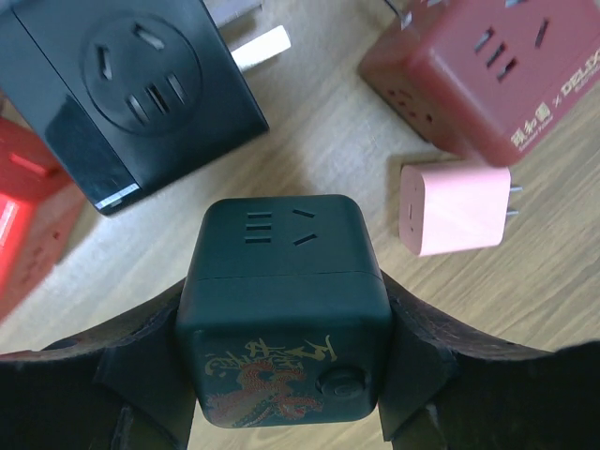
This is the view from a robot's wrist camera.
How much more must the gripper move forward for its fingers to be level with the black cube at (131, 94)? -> Roughly 1.1 cm.
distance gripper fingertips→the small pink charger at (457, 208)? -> That's about 8.5 cm.
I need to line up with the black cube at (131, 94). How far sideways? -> 4.1 cm to the left.
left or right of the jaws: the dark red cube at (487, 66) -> Easy: right.
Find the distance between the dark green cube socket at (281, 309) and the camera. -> Estimated at 9.1 cm.
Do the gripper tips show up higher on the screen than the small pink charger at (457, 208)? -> No.
